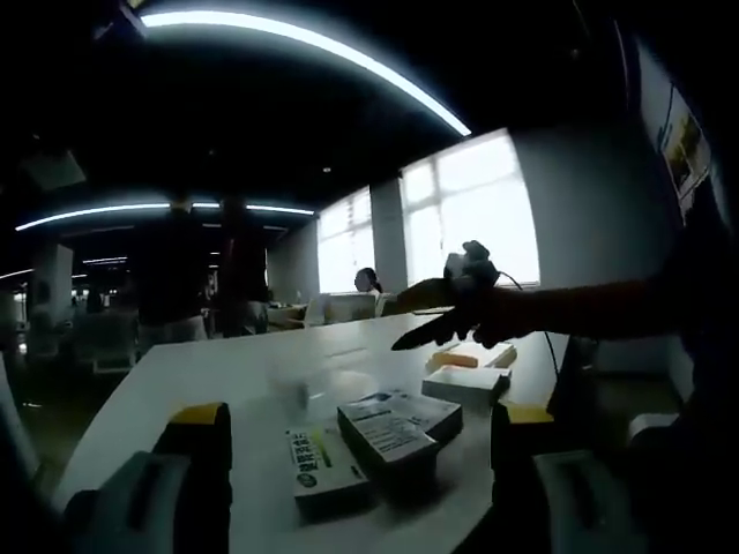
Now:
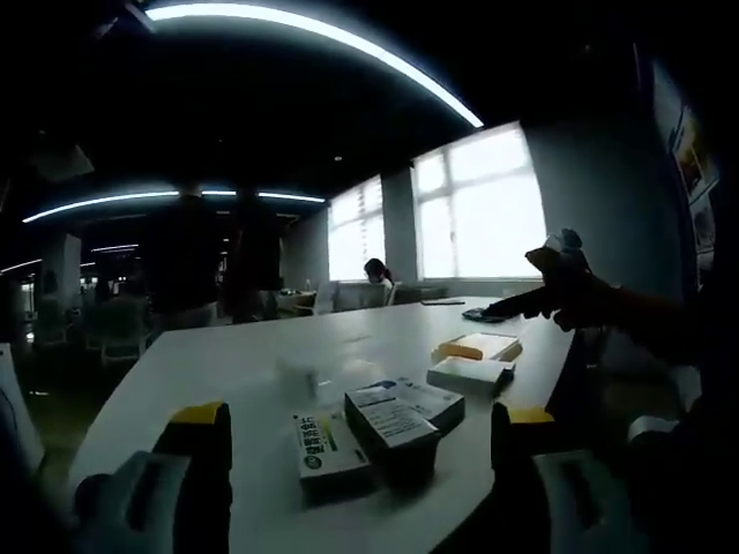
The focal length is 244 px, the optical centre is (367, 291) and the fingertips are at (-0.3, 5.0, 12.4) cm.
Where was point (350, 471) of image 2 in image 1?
[347, 488]
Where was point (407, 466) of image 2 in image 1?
[406, 481]
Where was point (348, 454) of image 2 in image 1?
[344, 470]
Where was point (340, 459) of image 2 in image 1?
[335, 476]
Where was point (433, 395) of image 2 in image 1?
[429, 405]
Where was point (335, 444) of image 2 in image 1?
[329, 461]
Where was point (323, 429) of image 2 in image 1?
[317, 445]
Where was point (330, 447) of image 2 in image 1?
[325, 463]
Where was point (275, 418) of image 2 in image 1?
[267, 433]
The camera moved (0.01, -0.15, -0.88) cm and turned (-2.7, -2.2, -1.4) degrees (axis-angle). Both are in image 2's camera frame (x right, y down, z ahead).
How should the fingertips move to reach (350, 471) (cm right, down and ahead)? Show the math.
Match in image 1: (347, 488)
Lens distortion: too large to triangulate
Estimated depth ≈ 16.6 cm
Right of the camera ≈ -1.5 cm
Down from the camera ≈ 15.3 cm
From the fingertips = (right, down, depth) − fingertips = (-1.5, 15.3, 16.6) − (-0.3, 5.0, 12.4) = (-1.2, 10.3, 4.2) cm
Would closing now pinch that exact spot? no
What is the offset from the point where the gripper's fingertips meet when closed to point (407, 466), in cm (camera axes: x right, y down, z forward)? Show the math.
Match in image 1: (406, 481)
Lens distortion: too large to triangulate
Estimated depth ≈ 17.5 cm
Right of the camera ≈ 3.5 cm
Down from the camera ≈ 15.7 cm
From the fingertips = (right, down, depth) − fingertips = (3.5, 15.7, 17.5) − (-0.3, 5.0, 12.4) = (3.8, 10.7, 5.1) cm
Would closing now pinch that exact spot? no
